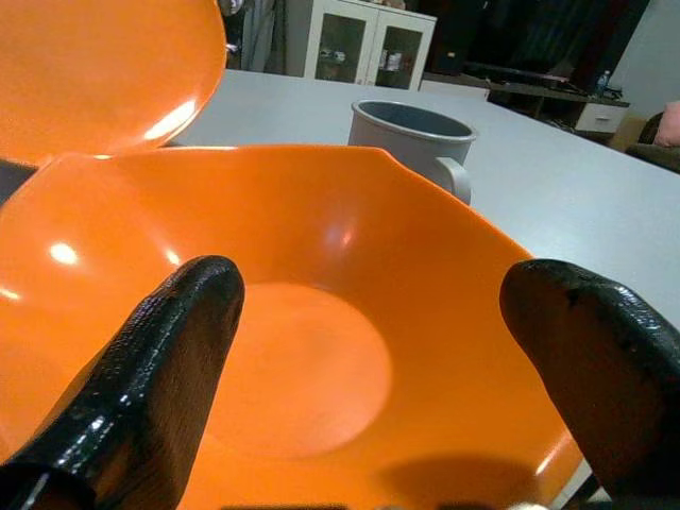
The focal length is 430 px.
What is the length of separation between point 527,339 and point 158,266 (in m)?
0.16

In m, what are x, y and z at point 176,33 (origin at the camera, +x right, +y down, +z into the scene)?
(-0.126, -0.169, 0.340)

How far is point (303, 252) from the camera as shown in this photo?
0.726 feet

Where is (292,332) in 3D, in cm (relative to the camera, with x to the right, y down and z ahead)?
(-2.0, 3.6, 19.0)

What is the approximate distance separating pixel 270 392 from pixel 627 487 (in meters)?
0.12

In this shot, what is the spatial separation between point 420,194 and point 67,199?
0.16m

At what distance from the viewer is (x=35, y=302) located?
0.15m

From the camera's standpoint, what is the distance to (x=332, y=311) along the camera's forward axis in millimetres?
205

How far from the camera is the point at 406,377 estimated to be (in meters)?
0.17

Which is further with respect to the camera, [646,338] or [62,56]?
[62,56]

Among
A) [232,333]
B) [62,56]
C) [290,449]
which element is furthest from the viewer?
[62,56]

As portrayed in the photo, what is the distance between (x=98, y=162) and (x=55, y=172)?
0.056 feet

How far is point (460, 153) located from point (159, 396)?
0.25 m

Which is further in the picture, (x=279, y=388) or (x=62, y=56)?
(x=62, y=56)

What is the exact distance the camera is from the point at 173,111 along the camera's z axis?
33.7 cm

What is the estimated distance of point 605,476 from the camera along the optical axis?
72 mm

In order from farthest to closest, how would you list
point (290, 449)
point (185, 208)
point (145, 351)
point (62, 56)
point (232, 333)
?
1. point (62, 56)
2. point (185, 208)
3. point (290, 449)
4. point (232, 333)
5. point (145, 351)

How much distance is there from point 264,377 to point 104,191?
0.343ft

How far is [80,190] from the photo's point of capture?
0.588 feet

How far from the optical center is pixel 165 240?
203 millimetres

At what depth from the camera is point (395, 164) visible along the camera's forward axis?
237 mm

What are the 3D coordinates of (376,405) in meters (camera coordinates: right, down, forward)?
(0.015, 0.059, 0.165)

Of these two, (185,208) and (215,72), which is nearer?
(185,208)
